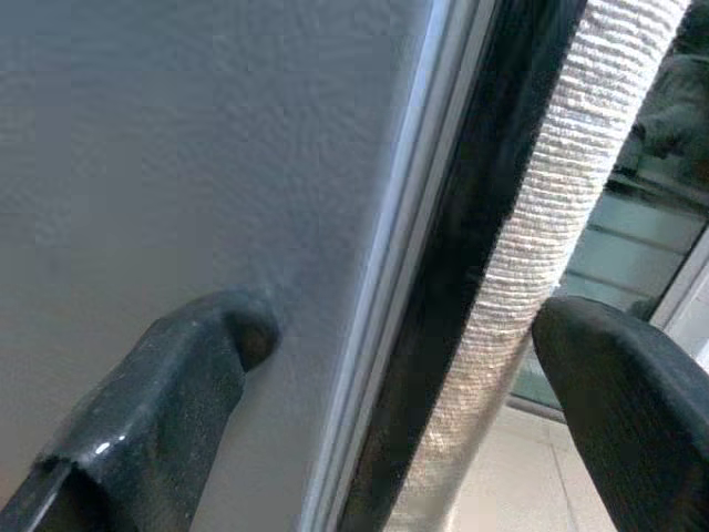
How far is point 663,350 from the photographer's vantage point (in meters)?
0.068

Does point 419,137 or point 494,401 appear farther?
point 494,401

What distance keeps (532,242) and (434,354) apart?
0.029 m

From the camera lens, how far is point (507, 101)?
0.226 ft

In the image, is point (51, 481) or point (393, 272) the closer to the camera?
point (51, 481)

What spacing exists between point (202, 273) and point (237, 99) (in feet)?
0.119

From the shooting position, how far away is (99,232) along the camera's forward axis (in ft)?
0.318

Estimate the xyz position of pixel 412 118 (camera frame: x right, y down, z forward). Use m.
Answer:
(0.008, -0.025, 0.073)

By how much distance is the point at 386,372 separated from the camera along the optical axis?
0.309 ft

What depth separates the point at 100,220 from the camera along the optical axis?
96 mm

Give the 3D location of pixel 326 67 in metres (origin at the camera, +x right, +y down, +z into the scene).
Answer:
(-0.006, -0.034, 0.072)

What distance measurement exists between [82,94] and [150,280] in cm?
3.9

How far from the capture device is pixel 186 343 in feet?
0.235

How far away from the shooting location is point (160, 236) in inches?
3.68

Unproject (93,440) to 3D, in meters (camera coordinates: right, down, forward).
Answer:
(-0.032, 0.020, 0.055)

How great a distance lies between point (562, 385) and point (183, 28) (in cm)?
9.8

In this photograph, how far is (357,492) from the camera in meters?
0.112

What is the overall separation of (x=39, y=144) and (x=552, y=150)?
10.0 cm

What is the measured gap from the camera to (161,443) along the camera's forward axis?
0.201ft

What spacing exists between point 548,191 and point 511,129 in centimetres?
1.4

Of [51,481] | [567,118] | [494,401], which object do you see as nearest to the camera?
[51,481]

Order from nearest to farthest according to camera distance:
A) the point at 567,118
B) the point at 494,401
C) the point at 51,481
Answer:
1. the point at 51,481
2. the point at 567,118
3. the point at 494,401
